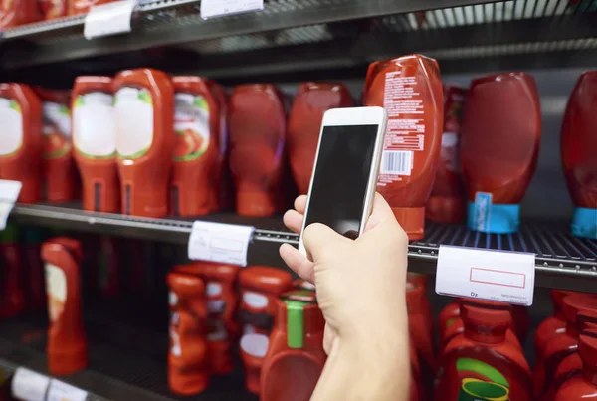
The true width of the smartphone is 6.0 cm.
The actual length of the plastic squeeze bottle @ (x=408, y=134) is close to 18.4 cm.
The estimate for the length of the smartphone is 14.8 cm.
A straight line from the white price tag @ (x=486, y=275) to the smartphone @ (x=345, y=170) would be 15.9 cm long.
